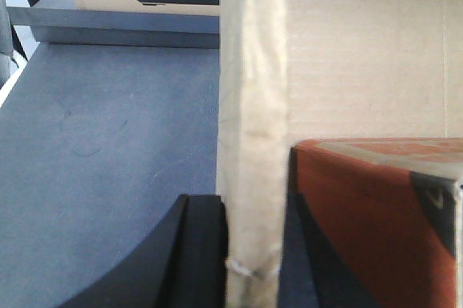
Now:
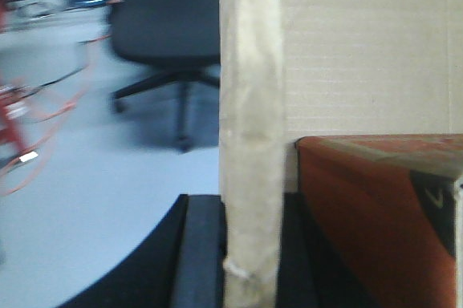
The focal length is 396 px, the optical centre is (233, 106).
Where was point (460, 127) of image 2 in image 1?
[457, 130]
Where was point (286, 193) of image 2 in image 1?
[288, 192]
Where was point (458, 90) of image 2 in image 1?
[455, 93]
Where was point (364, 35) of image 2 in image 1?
[364, 38]
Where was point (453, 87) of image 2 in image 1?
[451, 91]
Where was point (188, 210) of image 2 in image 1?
on the gripper
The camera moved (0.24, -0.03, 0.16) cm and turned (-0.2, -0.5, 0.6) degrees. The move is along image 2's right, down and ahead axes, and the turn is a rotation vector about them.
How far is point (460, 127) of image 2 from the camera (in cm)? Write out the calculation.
Match in image 1: (457, 130)
Lens distortion: small
With the camera's turn undone = (457, 130) rotated by (0.2, 0.5, -0.6) degrees = (462, 126)
Parallax in x = 462 - 460 = 2 px, too small to triangulate
Depth: about 27.5 cm
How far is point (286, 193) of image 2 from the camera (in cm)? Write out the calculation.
Match in image 1: (288, 192)
Lens distortion: small
With the camera's turn undone = (288, 192) rotated by (0.2, 0.5, -0.6) degrees = (292, 190)
Parallax in x = 292 - 286 = 6 px, too small to triangulate
Depth: about 10.8 cm
